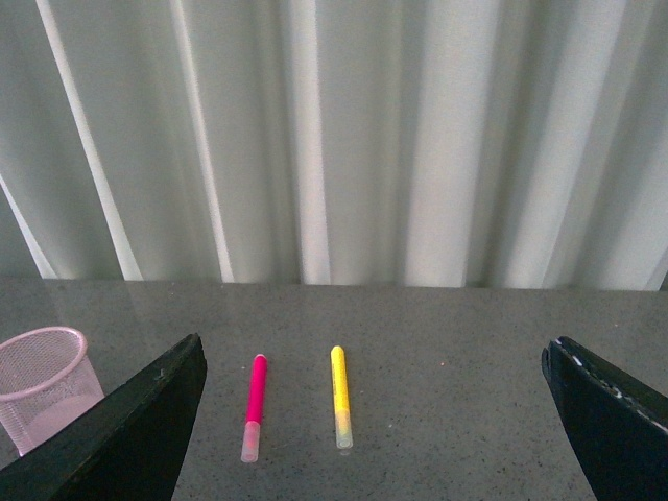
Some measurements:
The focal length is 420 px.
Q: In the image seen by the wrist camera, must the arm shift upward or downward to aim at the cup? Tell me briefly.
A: Shift down.
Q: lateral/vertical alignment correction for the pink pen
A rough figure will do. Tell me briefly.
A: Approximately 4 in left and 11 in down.
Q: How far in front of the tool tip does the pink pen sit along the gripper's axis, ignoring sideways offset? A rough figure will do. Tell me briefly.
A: Roughly 9 in.
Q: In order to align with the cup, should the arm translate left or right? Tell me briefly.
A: Easy: left.
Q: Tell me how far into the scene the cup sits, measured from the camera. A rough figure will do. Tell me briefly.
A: Roughly 13 in.
